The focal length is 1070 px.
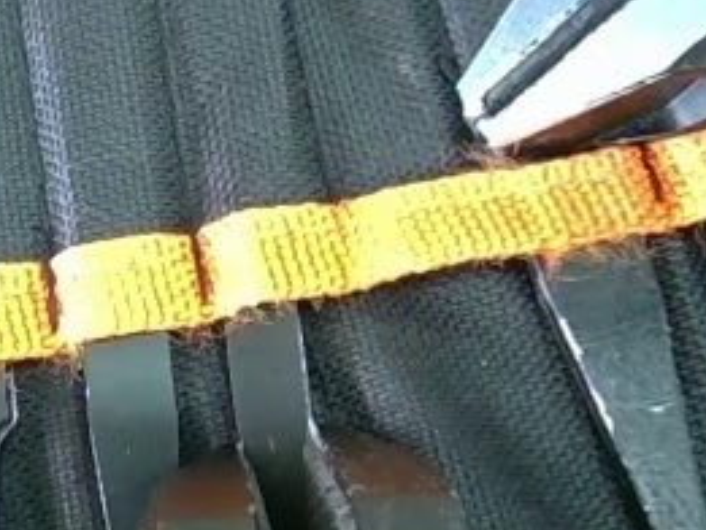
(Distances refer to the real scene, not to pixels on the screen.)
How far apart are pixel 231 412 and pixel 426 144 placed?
34 mm

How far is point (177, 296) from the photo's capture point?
0.10 m

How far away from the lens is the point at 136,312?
0.332 ft

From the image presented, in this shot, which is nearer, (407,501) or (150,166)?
(407,501)

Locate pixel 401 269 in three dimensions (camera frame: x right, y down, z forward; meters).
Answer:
(0.004, 0.000, 0.106)

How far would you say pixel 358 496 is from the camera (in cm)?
7.8

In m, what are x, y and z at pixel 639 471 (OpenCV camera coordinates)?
(0.026, 0.019, 0.100)

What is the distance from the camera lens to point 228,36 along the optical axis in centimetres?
11.4

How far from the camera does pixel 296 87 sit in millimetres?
113

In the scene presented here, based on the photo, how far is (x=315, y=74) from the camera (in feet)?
0.37

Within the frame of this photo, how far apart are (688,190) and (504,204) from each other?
1.8 centimetres

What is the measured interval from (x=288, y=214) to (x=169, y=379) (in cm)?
2.0

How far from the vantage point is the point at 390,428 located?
10.0 centimetres

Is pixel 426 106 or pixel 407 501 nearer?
pixel 407 501

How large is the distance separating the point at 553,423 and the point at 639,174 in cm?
2.7

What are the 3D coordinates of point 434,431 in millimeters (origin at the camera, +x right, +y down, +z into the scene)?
(7, 15, 100)

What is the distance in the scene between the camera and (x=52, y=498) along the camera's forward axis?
0.10m

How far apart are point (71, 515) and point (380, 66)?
0.183 feet

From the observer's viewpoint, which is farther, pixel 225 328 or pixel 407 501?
pixel 225 328

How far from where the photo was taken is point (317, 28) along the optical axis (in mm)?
117

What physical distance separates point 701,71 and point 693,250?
23 mm
